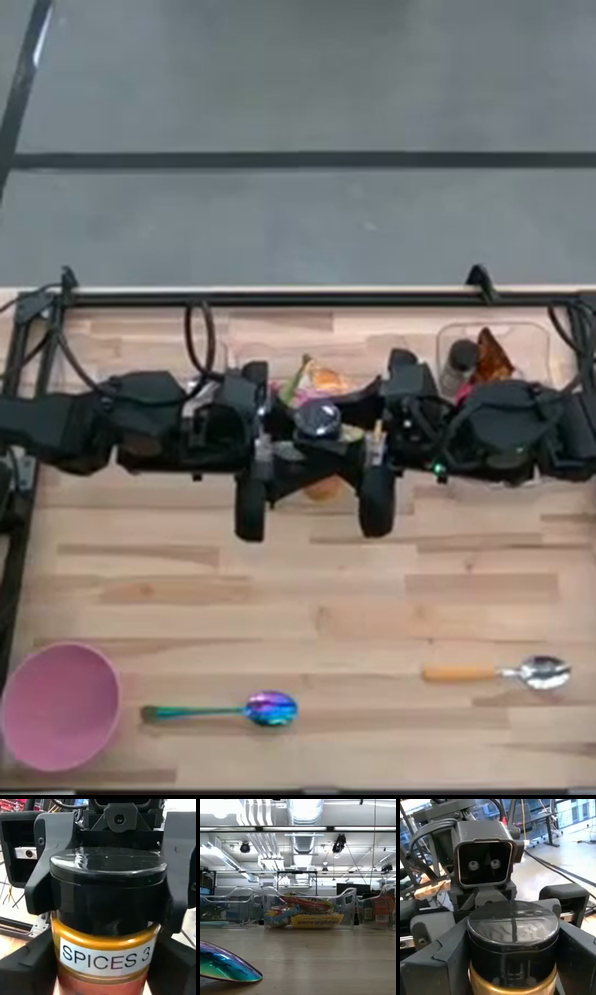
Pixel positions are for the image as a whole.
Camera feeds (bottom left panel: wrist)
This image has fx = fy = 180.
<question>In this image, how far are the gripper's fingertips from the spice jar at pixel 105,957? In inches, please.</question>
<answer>~1.8 inches</answer>
